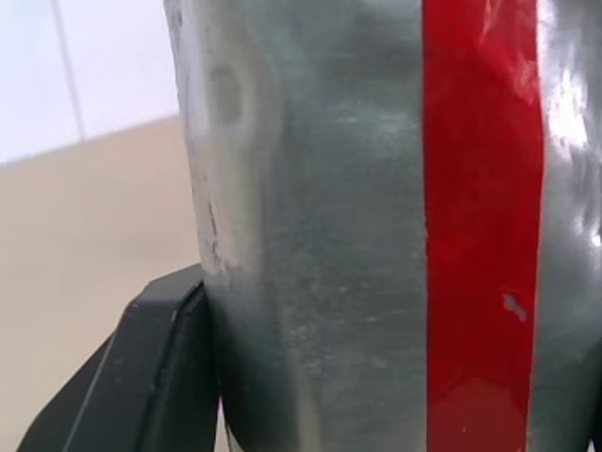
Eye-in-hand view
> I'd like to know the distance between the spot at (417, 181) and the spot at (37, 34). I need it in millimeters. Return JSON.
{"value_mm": 619}
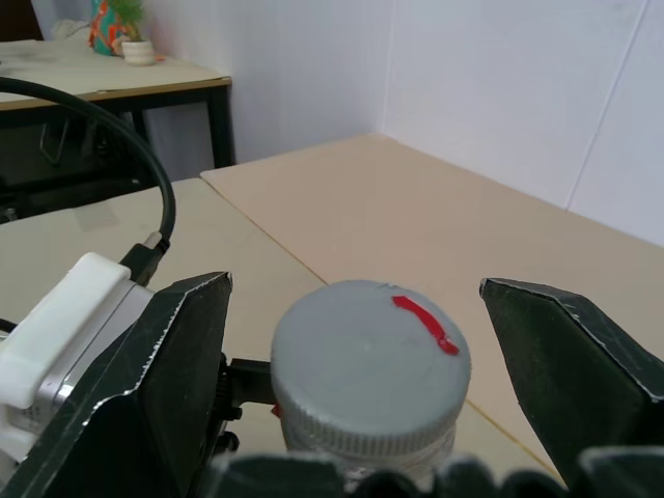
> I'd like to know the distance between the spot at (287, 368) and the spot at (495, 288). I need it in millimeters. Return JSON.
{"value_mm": 50}
